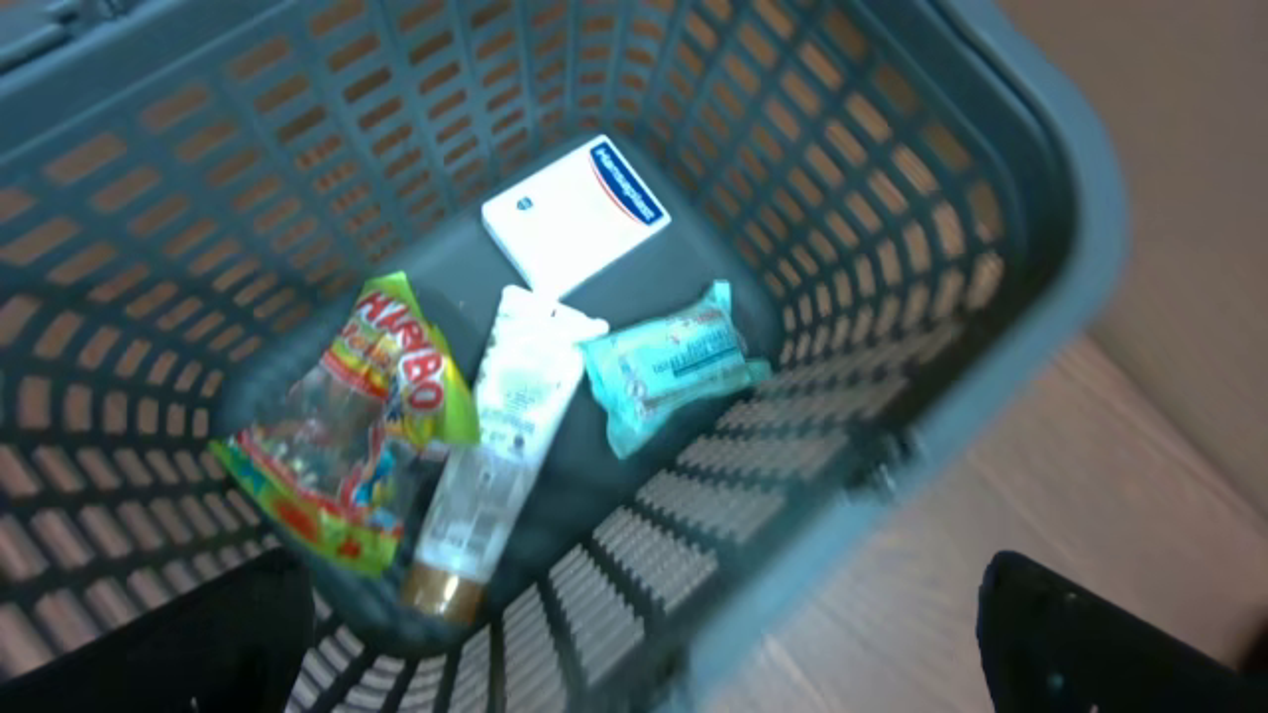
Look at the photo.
Input: The white box: how wide (mm)?
Output: 110 mm
Input: Report the depth value at the candy bag at (x=662, y=365). I need it in mm.
Output: 426 mm
Input: In this picture, how far from the camera is the white box (mm)?
Output: 456 mm
